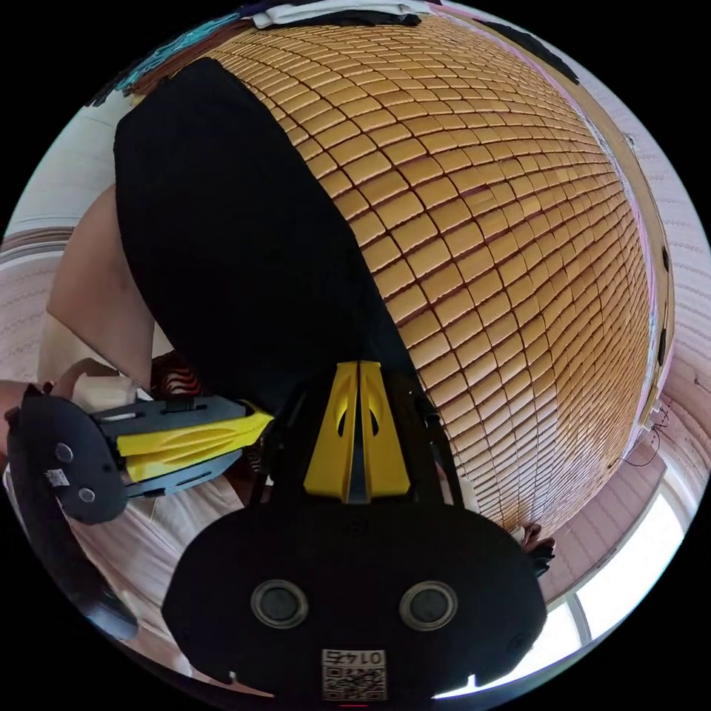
Along the viewing direction, how far away is pixel column 320, row 288? Reply in plain English.
=> It's 17.6 centimeters away.
What depth does the camera see pixel column 504, row 525 at? Reply in plain English.
=> The depth is 33.9 centimeters.
farther from camera: pixel column 509, row 332 than pixel column 395, row 180? (yes/no)
=> Yes.
whats closer to the camera pixel column 458, row 287 or pixel column 361, row 215
Reply in plain English.
=> Looks like pixel column 361, row 215.
